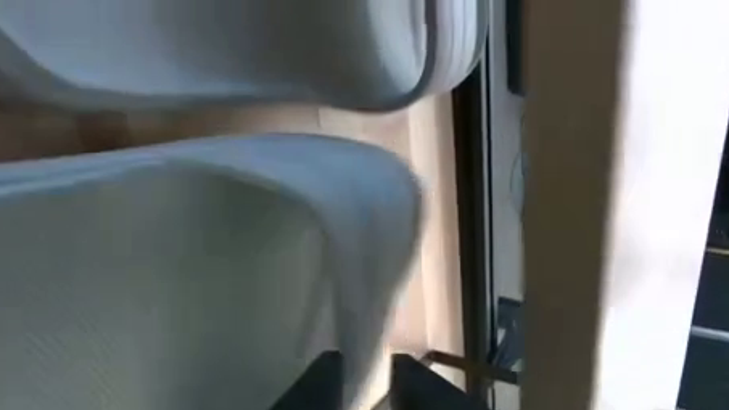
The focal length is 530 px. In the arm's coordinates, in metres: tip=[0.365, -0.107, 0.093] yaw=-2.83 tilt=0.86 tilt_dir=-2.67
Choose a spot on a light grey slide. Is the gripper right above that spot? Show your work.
Light grey slide: at (68, 53)
Spot straight below the gripper: (128, 291)
Offset right in the image: about -0.026 m
Offset up in the image: about 0.067 m
Image right, in the arm's axes = (cos(yaw), sin(yaw)) = (cos(-2.83), sin(-2.83)) = (-0.952, -0.307)
Image up, in the arm's axes = (-sin(yaw), cos(yaw)) = (0.307, -0.952)
Move = offset right * image right + offset up * image up = -0.026 * (-0.952, -0.307) + 0.067 * (0.307, -0.952) = (0.045, -0.056) m
New position = tip + move = (0.365, -0.107) + (0.045, -0.056) = (0.410, -0.163) m
Distance to move = sqrt(0.045^2 + (-0.056)^2) = 0.072 m
Lined up (within 0.02 m)? 0.072 >= 0.02, so no
